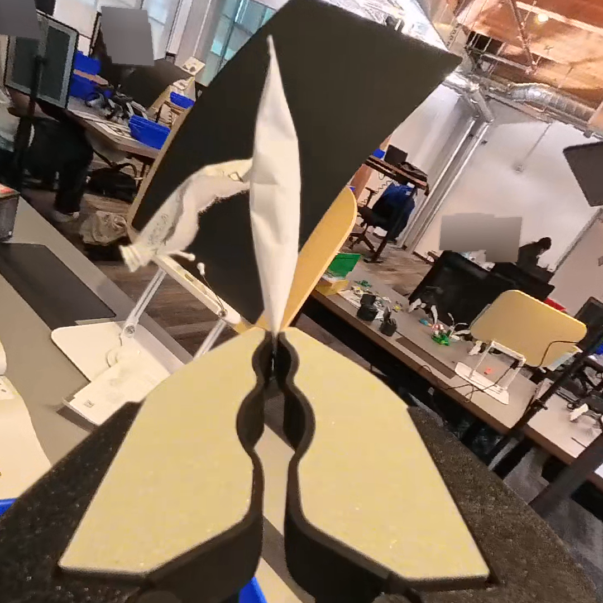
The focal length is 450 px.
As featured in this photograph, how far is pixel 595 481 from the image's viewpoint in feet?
4.56

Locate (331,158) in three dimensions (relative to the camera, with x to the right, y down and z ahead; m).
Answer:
(0.035, -0.176, 0.610)

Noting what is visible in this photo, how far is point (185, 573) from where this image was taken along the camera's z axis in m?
0.06

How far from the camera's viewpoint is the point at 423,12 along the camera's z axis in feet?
17.00

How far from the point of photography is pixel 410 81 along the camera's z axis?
0.63 m

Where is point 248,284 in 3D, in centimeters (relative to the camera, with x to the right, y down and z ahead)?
(-7.6, -1.8, 61.7)

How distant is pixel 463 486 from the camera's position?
7.7cm

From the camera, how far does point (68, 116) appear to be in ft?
8.62

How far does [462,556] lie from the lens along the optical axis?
0.06m

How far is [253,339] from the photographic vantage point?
11.8cm

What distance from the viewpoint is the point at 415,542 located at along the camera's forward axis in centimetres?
6.5

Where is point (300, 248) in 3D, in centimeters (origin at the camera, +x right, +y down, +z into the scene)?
(-0.5, -6.3, 59.2)
